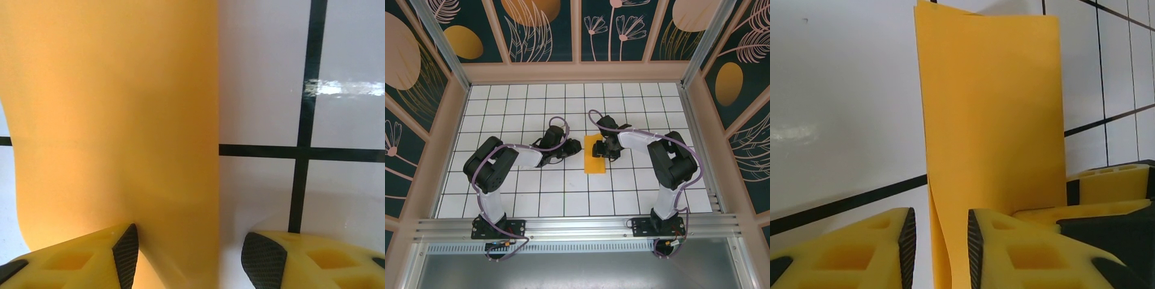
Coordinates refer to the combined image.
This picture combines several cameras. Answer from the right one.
TCP lateral offset to the paper at (987,112):
23 mm right
the paper at (987,112) forward offset from fingertips along the approach axis:
69 mm
